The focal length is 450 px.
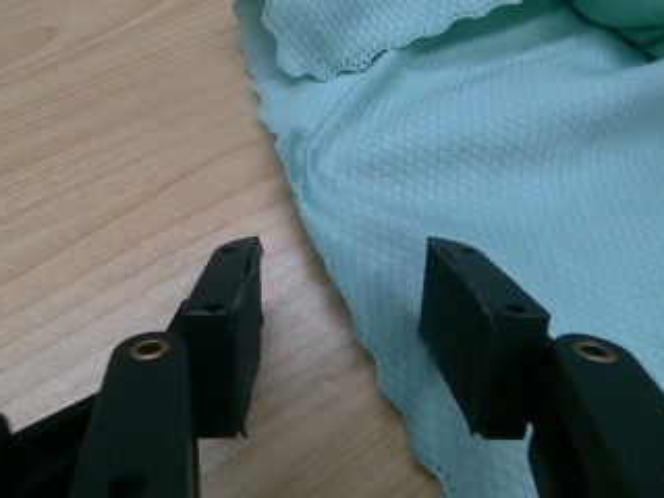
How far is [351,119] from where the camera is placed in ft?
0.43

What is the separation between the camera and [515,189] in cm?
12.7

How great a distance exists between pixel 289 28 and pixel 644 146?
0.386 ft

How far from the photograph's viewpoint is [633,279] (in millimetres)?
108

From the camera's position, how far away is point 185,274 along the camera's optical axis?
0.12 metres

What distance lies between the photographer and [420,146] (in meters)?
0.12

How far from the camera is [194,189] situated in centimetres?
13.0

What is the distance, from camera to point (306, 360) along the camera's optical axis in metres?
0.11

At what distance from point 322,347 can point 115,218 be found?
0.07m

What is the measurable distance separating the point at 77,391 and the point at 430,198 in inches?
3.79

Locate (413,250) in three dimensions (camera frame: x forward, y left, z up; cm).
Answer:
(10.5, -1.9, 0.0)

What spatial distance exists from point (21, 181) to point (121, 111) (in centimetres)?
3.9

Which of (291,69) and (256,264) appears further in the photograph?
(291,69)

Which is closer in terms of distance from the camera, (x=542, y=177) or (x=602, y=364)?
(x=602, y=364)

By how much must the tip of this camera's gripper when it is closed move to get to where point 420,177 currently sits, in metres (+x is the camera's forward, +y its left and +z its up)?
(0.005, -0.022, 0.026)

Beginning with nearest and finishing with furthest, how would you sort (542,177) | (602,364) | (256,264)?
1. (602,364)
2. (256,264)
3. (542,177)

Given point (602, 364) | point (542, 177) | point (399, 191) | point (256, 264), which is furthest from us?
point (542, 177)

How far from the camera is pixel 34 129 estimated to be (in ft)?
0.46

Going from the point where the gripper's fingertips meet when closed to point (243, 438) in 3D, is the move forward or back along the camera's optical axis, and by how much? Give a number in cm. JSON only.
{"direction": "back", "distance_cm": 1.8}

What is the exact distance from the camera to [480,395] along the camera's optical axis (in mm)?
72

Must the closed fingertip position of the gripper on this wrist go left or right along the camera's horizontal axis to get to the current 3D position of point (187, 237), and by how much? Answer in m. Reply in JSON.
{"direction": "left", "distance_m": 0.041}

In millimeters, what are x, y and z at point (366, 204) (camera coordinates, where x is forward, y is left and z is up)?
(112, -8, 11)

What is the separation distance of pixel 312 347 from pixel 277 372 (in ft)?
0.03

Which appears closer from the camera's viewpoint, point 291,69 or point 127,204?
point 127,204

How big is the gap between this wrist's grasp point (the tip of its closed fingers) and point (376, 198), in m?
0.02

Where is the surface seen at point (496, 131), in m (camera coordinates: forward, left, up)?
(0.136, -0.048, 0.034)

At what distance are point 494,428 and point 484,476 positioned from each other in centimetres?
1.6
